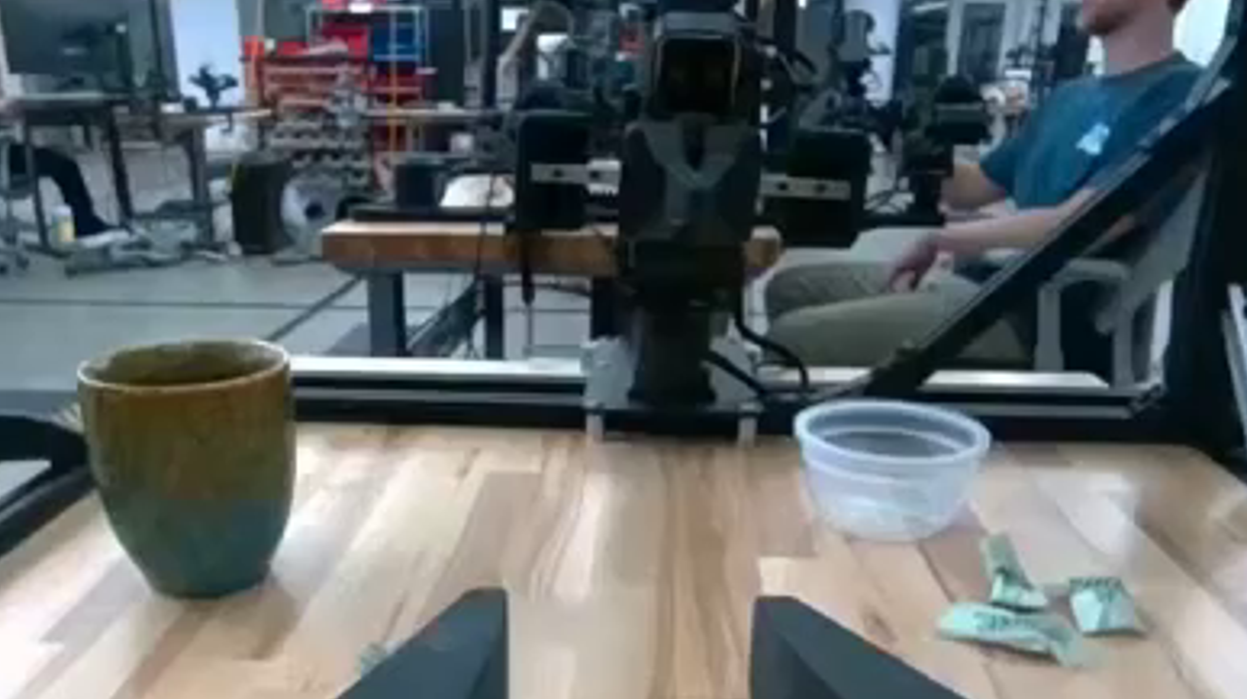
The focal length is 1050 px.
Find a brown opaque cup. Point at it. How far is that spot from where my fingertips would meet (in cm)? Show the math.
Where the fingertips would meet: pixel (645, 651), depth ≈ 11.0 cm
Brown opaque cup: pixel (188, 401), depth ≈ 47.8 cm
Forward = object depth - fingertip depth = 47.8 - 11.0 = 36.8 cm
Right of the fingertips ≈ -17.5 cm
Down from the fingertips ≈ -5.0 cm
Distance = sqrt(forward^2 + right^2 + down^2) = sqrt(36.8^2 + (-17.5)^2 + (-5.0)^2) = 41.1 cm
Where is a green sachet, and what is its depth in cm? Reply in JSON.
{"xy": [981, 623], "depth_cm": 49.1}
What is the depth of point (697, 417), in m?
0.740
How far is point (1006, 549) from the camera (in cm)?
56.7
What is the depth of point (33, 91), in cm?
487.7
